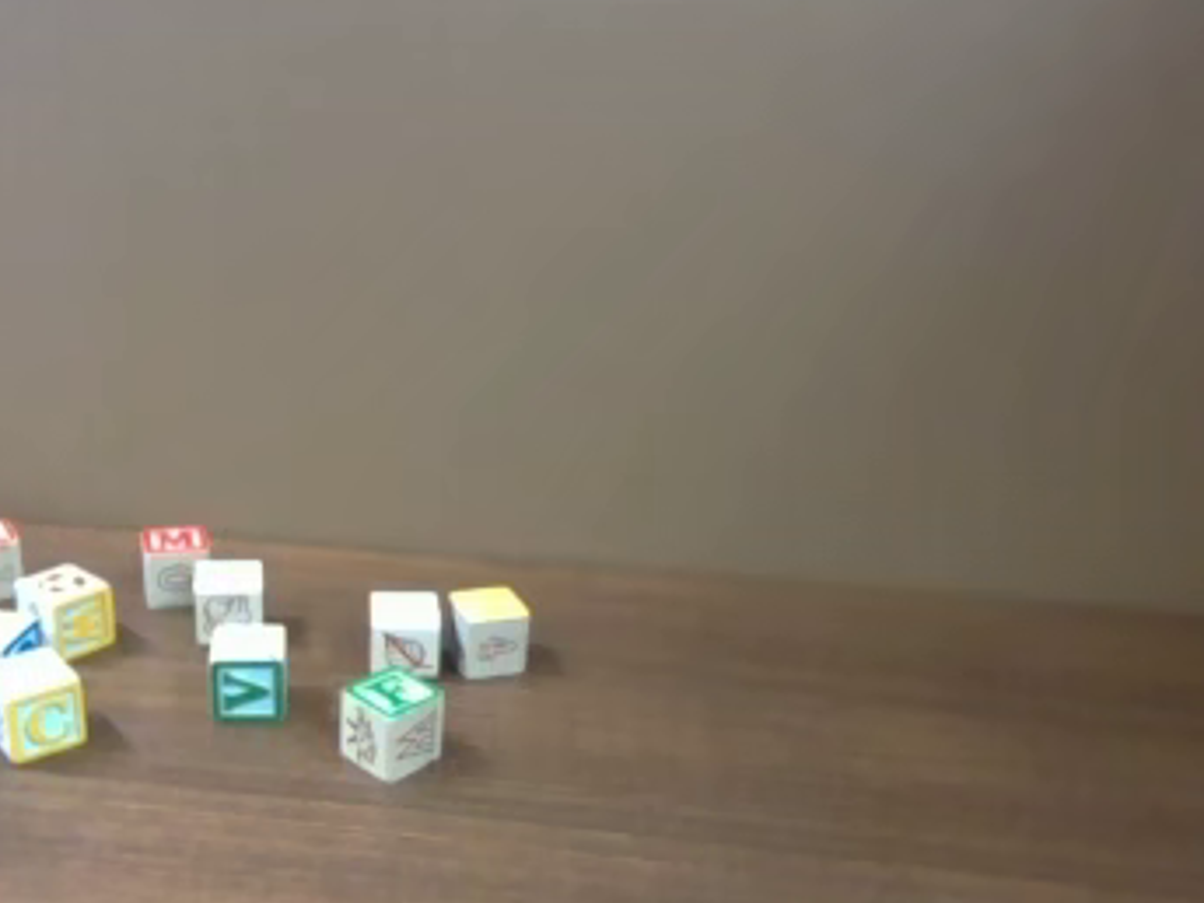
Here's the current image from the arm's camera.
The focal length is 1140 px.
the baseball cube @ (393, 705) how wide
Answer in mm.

39 mm.

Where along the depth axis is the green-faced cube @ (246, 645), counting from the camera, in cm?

47.0 cm.

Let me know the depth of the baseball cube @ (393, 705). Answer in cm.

43.2 cm.

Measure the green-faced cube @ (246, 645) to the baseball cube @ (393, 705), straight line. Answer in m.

0.078 m.

